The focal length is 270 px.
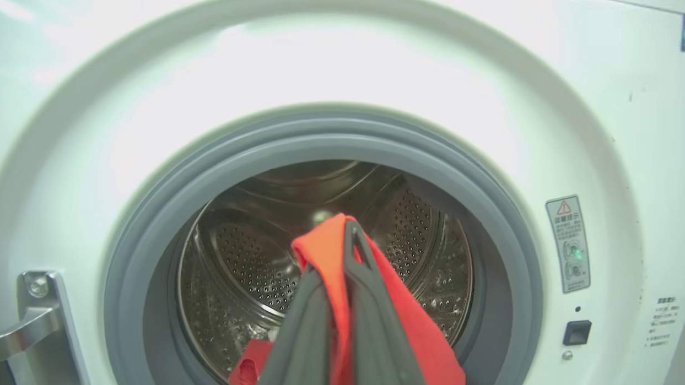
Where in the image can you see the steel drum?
(247, 252)

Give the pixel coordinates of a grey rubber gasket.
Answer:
(329,136)

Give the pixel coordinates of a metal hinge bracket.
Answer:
[26, 324]

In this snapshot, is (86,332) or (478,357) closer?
(86,332)

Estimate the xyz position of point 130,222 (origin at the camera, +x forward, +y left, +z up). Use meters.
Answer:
(0.156, 0.126, -0.018)

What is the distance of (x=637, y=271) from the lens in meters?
0.173

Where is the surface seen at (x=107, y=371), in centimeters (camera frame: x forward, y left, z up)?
(17.4, 15.9, -12.2)

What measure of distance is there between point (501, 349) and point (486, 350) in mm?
18

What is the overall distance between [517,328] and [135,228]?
0.270 m

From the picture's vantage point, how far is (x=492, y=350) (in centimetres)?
22.2

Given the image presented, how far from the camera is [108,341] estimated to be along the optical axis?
168 mm

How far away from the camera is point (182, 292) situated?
234 millimetres

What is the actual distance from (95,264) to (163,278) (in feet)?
0.199

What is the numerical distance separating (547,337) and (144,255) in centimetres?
27.5

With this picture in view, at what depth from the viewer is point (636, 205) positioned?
157mm

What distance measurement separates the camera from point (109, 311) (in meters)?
0.164

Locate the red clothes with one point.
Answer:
[417, 334]

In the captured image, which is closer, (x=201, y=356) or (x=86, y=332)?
(x=86, y=332)

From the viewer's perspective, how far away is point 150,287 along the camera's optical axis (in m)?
0.191

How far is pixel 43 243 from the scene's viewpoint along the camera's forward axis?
0.152 metres
